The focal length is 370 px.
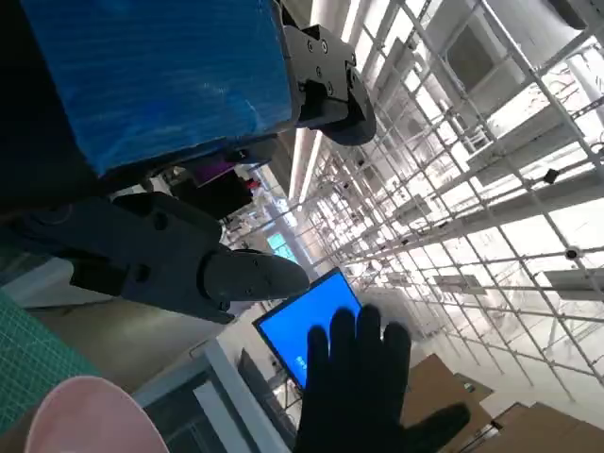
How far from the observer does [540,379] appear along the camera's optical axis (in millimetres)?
4054

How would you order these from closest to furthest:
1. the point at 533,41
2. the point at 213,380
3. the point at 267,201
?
the point at 213,380, the point at 533,41, the point at 267,201

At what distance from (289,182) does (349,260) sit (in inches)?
60.83

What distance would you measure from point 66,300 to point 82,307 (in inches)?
10.61

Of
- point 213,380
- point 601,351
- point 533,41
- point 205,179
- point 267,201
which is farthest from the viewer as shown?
point 267,201

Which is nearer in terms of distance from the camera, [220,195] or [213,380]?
[213,380]

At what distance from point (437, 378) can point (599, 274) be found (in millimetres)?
1955

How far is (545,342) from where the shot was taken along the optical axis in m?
3.78

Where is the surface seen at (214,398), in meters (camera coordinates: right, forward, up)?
(-0.251, 1.073, -0.495)

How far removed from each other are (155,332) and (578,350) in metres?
3.68

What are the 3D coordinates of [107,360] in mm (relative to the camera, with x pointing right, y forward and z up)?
(-959, 1818, -654)

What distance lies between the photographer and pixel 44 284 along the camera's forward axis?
133.8 centimetres

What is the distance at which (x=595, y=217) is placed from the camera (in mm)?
2525

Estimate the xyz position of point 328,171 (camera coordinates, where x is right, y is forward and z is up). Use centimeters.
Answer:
(42.5, 560.6, 87.1)

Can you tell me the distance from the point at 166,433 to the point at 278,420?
0.41m

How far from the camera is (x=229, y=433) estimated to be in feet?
3.49

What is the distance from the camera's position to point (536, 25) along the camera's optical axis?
208.9 cm

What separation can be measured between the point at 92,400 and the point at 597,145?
2.78 m

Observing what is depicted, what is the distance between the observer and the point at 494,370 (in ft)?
15.70

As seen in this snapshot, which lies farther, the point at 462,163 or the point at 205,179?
the point at 462,163

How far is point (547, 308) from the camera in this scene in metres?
3.52

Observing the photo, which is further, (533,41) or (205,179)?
(533,41)

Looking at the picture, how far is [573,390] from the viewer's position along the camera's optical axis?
11.921ft
